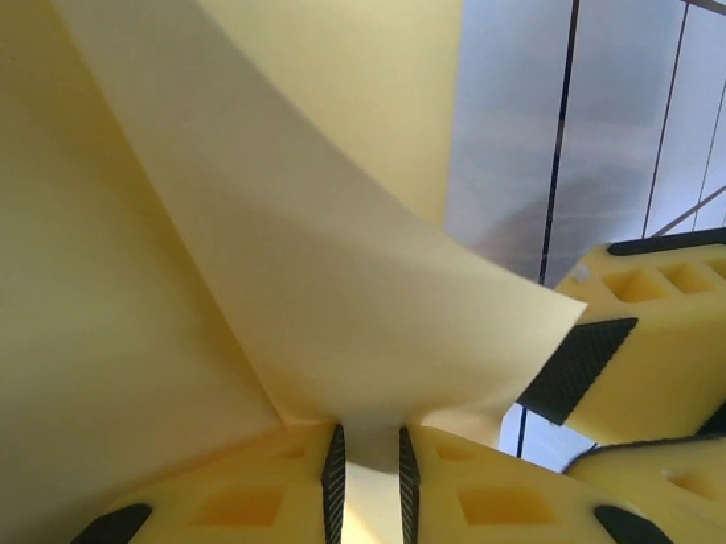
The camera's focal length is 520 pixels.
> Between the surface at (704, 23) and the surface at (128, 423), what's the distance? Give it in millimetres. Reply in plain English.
The distance of the surface at (704, 23) from the surface at (128, 423) is about 261 mm.
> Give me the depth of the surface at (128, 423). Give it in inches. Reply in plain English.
The surface at (128, 423) lies at roughly 2.7 in from the camera.
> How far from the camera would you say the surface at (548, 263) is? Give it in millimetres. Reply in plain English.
From the lens, the surface at (548, 263) is about 158 mm away.
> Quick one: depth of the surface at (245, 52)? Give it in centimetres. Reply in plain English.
Along the camera's viewing axis, the surface at (245, 52) is 6.6 cm out.
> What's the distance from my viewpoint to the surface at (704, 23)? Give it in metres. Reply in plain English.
The range from the camera to the surface at (704, 23) is 0.216 m.
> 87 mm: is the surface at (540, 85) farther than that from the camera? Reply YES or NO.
YES.
